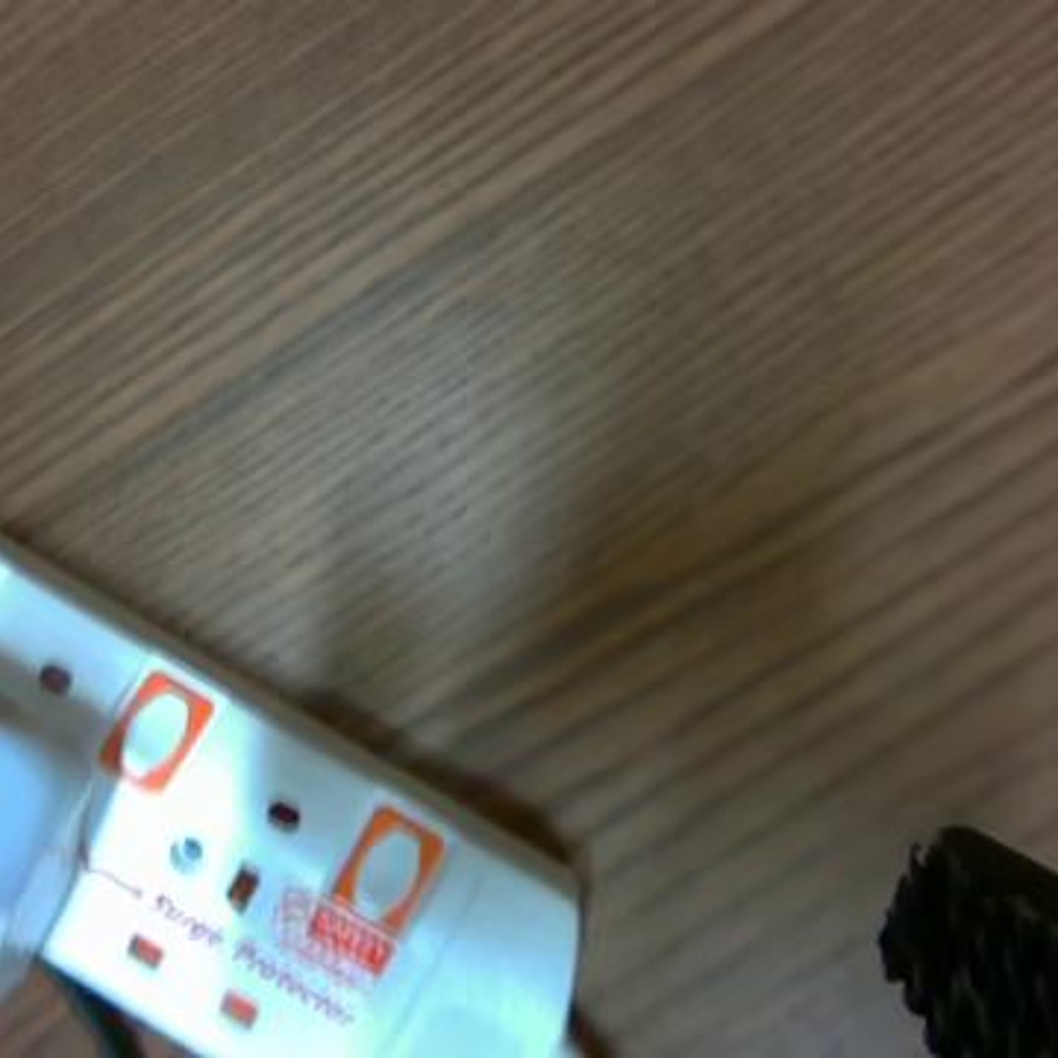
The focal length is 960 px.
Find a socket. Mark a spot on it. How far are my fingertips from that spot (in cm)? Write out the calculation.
Where the fingertips would meet: pixel (456, 875), depth ≈ 9.5 cm
Socket: pixel (307, 912), depth ≈ 19.0 cm
Forward = object depth − fingertip depth = 19.0 − 9.5 = 9.5 cm
Right of the fingertips ≈ -3.0 cm
Down from the fingertips ≈ 4.2 cm
Distance = √(forward² + right² + down²) = √(9.5² + (-3.0)² + 4.2²) = 10.8 cm
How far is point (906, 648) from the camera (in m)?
0.205
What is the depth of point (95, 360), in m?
0.219
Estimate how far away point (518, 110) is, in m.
0.210
